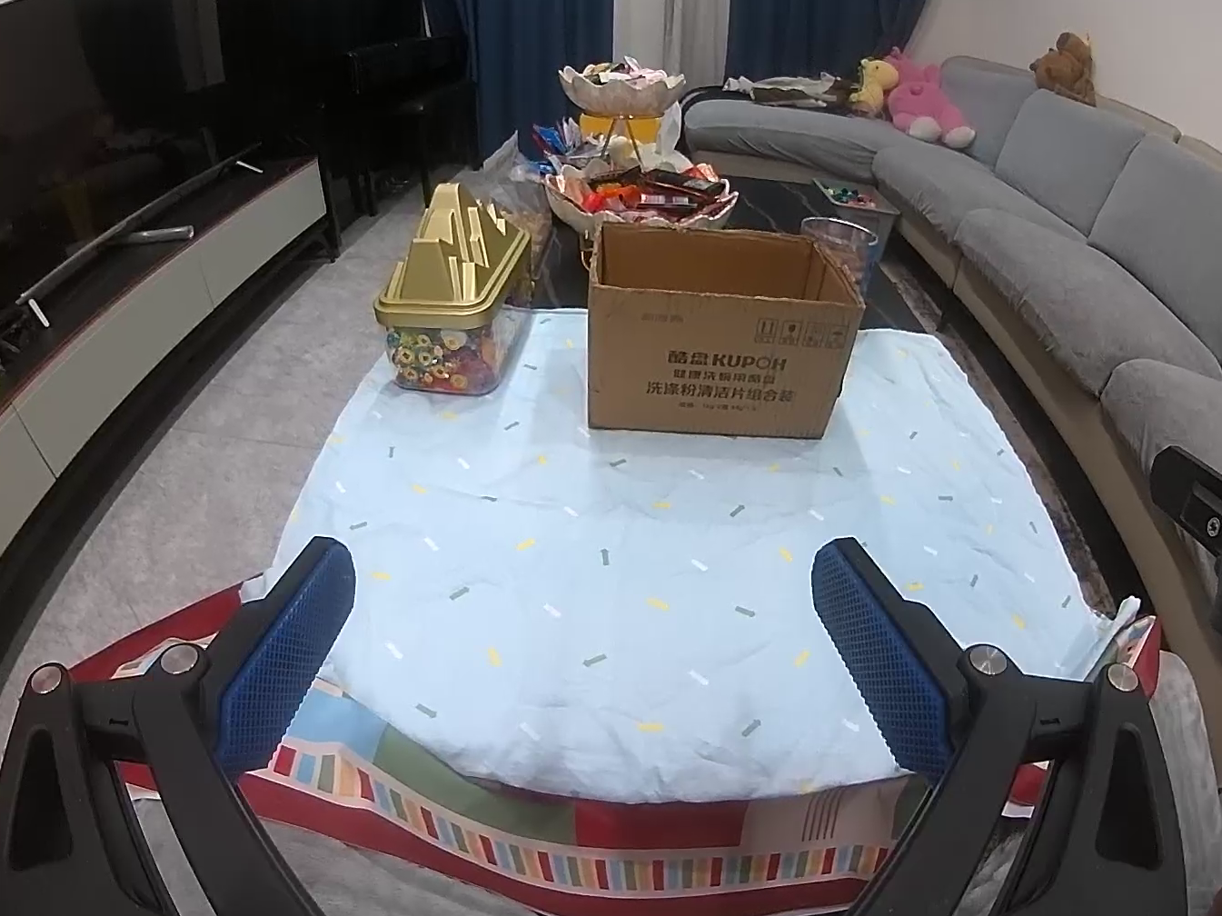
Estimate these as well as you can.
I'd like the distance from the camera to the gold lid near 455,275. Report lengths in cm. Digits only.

51.8

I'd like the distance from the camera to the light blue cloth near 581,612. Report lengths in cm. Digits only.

37.4

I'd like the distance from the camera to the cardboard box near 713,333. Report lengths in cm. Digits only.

45.4

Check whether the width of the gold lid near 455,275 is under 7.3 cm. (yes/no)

no

